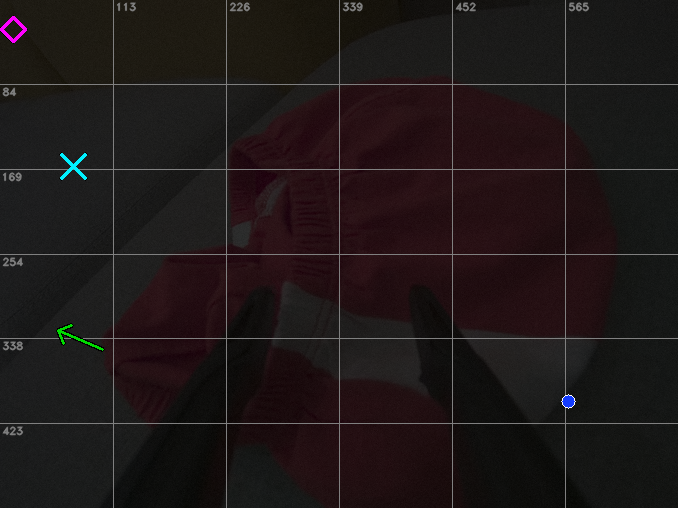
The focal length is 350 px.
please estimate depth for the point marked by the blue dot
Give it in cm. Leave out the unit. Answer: 11.7
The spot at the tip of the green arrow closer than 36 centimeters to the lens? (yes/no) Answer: yes
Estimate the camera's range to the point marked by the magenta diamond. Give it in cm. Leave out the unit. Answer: 107.2
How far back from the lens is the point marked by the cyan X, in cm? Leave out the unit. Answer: 48.6
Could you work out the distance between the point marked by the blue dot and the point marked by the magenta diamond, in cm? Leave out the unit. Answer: 166.9
